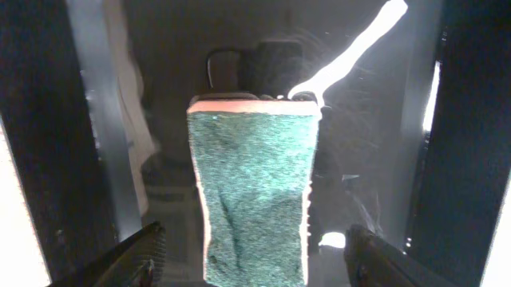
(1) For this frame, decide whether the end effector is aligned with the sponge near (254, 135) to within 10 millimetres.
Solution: no
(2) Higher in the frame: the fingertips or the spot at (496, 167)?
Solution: the spot at (496, 167)
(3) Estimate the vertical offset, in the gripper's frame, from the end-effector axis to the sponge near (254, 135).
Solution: 29 millimetres up
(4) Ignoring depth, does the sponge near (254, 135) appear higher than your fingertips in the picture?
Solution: yes
